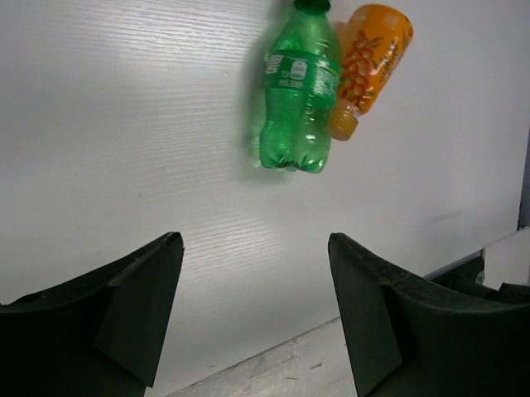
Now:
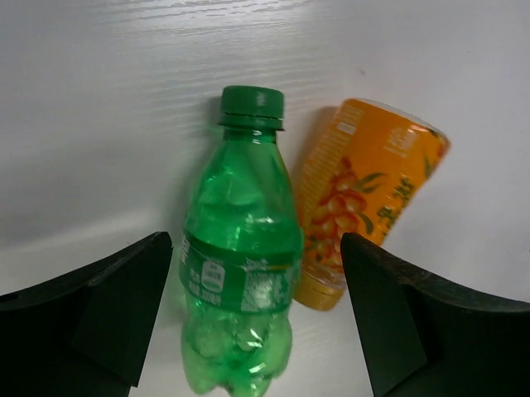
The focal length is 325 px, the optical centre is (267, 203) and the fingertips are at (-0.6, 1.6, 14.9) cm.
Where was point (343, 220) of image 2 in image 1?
[361, 63]
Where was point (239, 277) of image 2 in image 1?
[314, 70]
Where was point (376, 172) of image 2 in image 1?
[378, 37]
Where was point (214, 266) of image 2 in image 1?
[300, 63]
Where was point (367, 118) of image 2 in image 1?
[372, 10]
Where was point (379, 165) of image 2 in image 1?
[380, 33]
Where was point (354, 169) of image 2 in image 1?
[366, 36]
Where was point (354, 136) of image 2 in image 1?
[365, 20]
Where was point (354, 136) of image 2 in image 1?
[364, 20]
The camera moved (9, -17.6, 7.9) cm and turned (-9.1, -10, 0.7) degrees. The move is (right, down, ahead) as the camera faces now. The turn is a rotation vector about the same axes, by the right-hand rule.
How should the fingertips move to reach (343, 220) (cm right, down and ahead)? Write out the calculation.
Match in image 1: (361, 63)
Lens distortion: small
Without the rotation = (361, 63) rotated by (9.1, 10, -0.7) degrees = (436, -19)
Parallax in y = -19 − 220 = -239 px
Pixels from centre = -19 − 203 = -222 px
Depth = (focal length × move down − pixels from centre × move ahead) ÷ parallax = (325 × (-17.6) − (-222) × 7.9) ÷ (-239) = (-5720 − (-1753.8)) ÷ (-239) = -3966.2 ÷ (-239) = 16.6 cm
Right of the camera = (x − centre x) × depth ÷ focal length = (343 − 267) × 16.6 ÷ 325 = 3.9 cm
Down from the camera = (y − centre y) × depth ÷ focal length = (220 − 203) × 16.6 ÷ 325 = 0.9 cm
Offset = (right, down, depth) − fingertips = (3.9, 0.9, 16.6) − (-0.6, 1.6, 14.9) = (4.5, -0.7, 1.7) cm
Between the fingers? no
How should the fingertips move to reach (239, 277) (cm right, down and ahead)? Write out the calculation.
Match in image 1: (314, 70)
Lens distortion: small
Without the rotation = (314, 70) rotated by (9.1, 10, -0.7) degrees = (379, -4)
Parallax in y = -4 − 277 = -281 px
Pixels from centre = -4 − 203 = -207 px
Depth = (focal length × move down − pixels from centre × move ahead) ÷ parallax = (325 × (-17.6) − (-207) × 7.9) ÷ (-281) = (-5720 − (-1635.3)) ÷ (-281) = -4084.7 ÷ (-281) = 14.5 cm
Right of the camera = (x − centre x) × depth ÷ focal length = (239 − 267) × 14.5 ÷ 325 = -1.2 cm
Down from the camera = (y − centre y) × depth ÷ focal length = (277 − 203) × 14.5 ÷ 325 = 3.3 cm
Offset = (right, down, depth) − fingertips = (-1.2, 3.3, 14.5) − (-0.6, 1.6, 14.9) = (-0.6, 1.7, -0.4) cm
Between the fingers? yes
